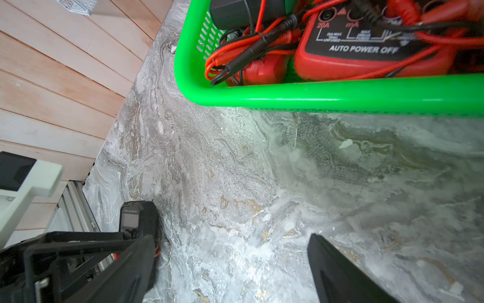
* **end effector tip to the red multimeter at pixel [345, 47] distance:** 13.8 cm.
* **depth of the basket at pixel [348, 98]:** 9.8 cm.
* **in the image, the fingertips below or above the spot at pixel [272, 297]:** Above.
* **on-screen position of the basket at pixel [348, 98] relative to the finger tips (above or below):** Above.
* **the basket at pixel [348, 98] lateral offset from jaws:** Right by 6.7 cm.
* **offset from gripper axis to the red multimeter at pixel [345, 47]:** Right by 7.5 cm, up by 9.4 cm.
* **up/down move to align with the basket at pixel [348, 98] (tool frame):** Up by 6.9 cm.
